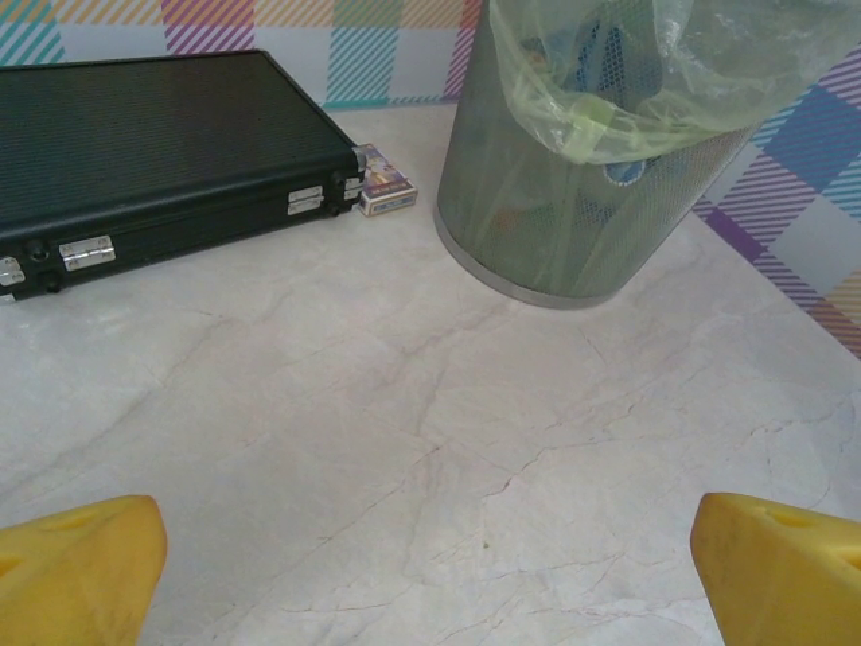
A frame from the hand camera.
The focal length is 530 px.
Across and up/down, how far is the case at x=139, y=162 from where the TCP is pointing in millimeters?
left by 211; up by 10

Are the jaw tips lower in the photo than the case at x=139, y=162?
yes

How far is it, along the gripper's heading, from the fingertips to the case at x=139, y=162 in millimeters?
337

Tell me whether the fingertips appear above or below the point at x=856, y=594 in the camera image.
above

